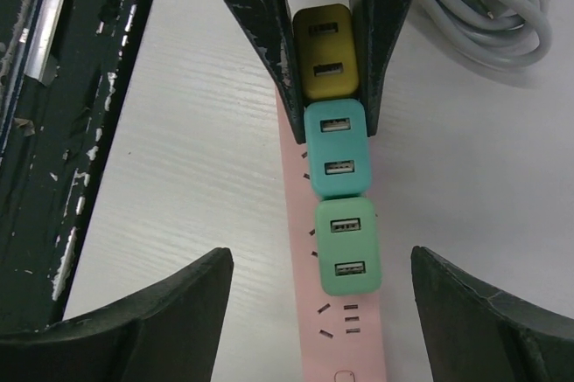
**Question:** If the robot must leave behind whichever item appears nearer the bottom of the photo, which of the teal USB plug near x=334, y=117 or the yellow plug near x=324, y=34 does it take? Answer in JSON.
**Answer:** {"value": "the yellow plug"}

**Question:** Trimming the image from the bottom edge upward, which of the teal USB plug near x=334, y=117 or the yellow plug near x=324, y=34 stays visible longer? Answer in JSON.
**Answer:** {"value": "the yellow plug"}

